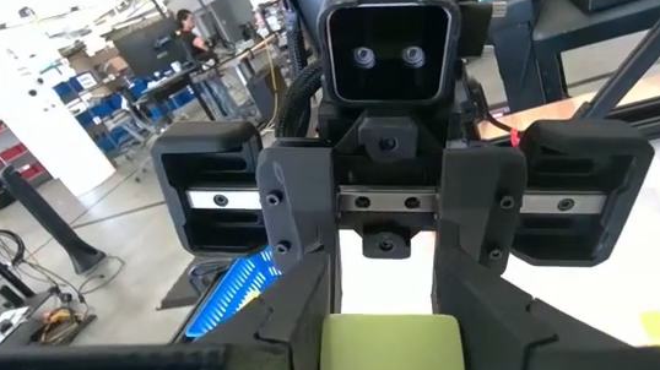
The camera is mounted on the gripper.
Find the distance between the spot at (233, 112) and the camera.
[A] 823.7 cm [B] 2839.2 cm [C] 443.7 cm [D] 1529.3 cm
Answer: C
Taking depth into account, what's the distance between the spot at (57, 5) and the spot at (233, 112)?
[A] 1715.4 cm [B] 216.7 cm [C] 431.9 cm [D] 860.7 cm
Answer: B
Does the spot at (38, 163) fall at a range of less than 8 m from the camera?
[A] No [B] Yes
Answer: B
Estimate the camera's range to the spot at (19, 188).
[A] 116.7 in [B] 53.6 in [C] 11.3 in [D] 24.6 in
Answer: A
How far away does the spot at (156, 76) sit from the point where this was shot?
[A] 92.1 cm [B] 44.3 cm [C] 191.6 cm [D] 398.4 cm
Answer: D
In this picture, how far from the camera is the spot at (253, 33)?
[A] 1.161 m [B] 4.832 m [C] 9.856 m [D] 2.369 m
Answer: B
